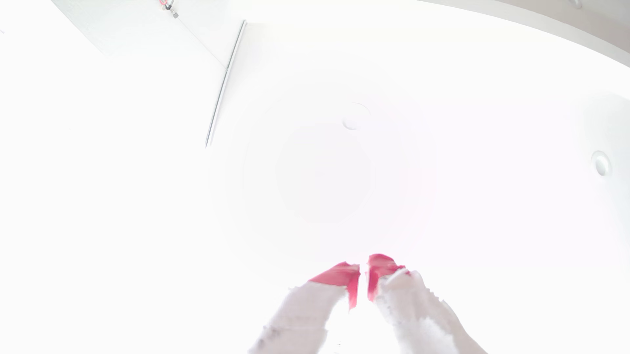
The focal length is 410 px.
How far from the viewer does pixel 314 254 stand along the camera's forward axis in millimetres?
329

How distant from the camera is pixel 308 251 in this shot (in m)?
0.33
